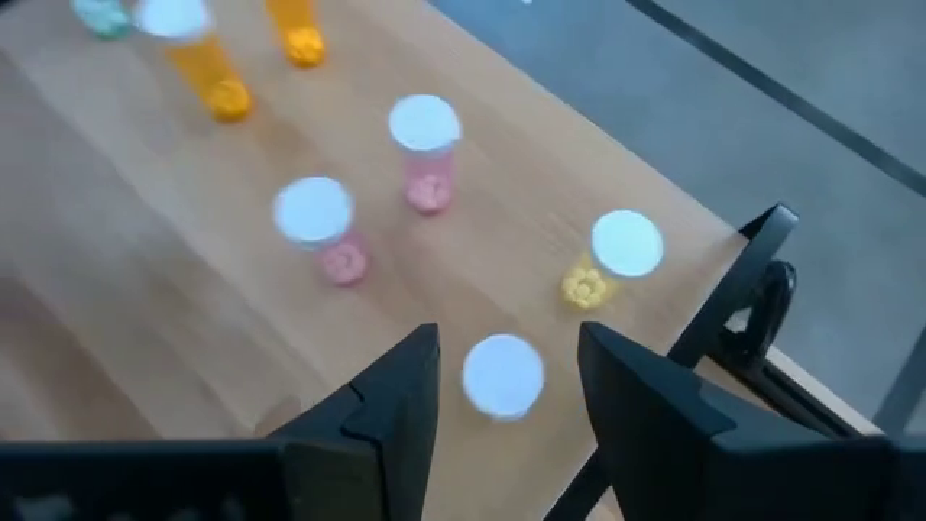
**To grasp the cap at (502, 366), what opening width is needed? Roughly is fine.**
About 3 cm.

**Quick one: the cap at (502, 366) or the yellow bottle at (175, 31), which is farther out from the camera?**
The yellow bottle.

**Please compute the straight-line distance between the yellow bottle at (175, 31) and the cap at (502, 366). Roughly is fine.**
About 19 cm.

